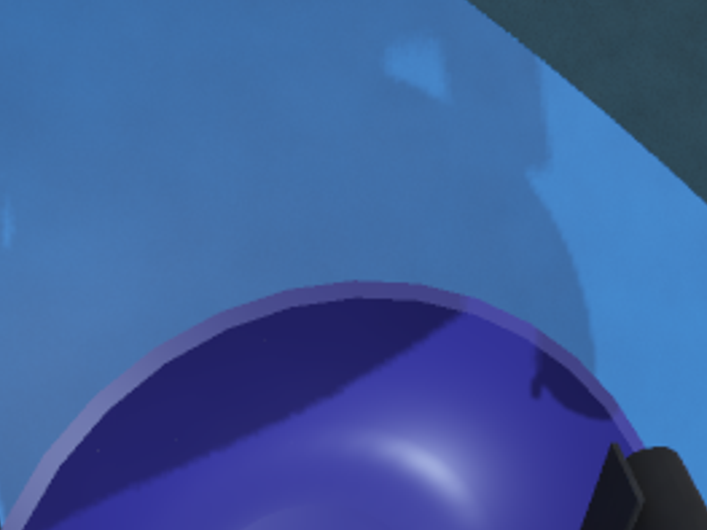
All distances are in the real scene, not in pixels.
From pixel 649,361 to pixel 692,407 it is 0.8 inches.
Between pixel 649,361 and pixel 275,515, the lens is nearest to pixel 275,515.
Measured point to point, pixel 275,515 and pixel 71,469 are 2.1 inches apart.
